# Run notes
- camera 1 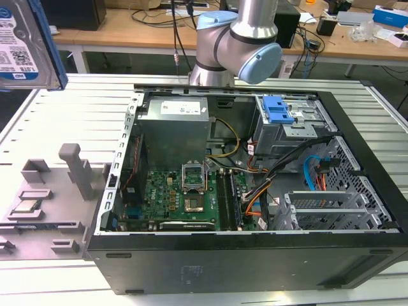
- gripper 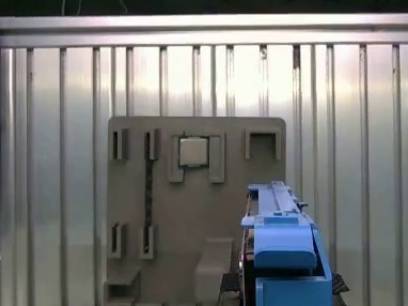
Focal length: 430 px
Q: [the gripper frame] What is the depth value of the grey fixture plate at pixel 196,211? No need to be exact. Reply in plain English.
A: The depth is 0.49 meters.
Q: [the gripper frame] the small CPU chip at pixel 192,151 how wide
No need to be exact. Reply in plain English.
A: My estimate is 0.03 meters.
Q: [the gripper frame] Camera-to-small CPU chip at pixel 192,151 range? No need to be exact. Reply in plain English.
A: Its depth is about 0.49 meters.
